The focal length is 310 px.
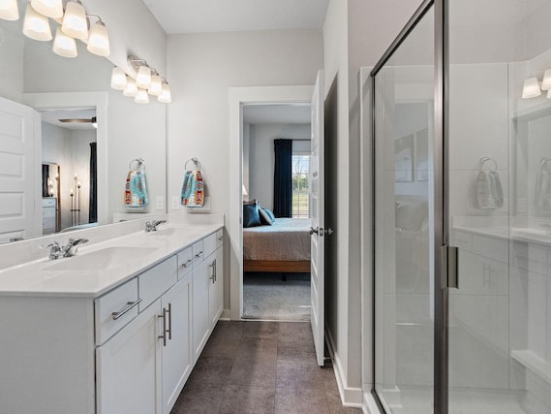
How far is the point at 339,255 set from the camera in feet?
6.68

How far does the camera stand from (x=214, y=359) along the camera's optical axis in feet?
7.11

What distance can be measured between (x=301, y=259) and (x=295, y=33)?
8.11 feet

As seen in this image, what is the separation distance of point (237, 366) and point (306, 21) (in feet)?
9.13

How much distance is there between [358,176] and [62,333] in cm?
147

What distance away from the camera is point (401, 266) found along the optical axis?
1.44m

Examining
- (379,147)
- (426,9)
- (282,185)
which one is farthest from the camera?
(282,185)

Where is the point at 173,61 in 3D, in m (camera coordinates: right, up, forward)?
(-0.95, 1.35, 2.87)

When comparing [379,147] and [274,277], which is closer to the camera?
[379,147]

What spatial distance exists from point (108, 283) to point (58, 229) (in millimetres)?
843

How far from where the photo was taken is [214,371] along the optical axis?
2012mm

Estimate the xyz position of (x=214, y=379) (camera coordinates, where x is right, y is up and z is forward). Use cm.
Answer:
(-38, -107, 193)

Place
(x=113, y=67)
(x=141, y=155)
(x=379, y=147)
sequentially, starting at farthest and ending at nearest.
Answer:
(x=141, y=155) → (x=113, y=67) → (x=379, y=147)

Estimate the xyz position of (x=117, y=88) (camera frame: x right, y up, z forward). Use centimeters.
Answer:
(-111, 83, 215)

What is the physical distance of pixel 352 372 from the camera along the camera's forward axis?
175cm

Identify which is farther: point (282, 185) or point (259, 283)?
point (282, 185)

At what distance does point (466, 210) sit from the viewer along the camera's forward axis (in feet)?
3.34

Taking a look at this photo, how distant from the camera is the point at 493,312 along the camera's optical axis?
3.35 feet

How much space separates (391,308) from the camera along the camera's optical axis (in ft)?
4.96

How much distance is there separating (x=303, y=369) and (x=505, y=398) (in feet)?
4.17

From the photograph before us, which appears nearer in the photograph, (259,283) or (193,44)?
(193,44)

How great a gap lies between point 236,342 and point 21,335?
1.71 meters

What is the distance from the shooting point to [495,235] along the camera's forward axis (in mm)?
1003
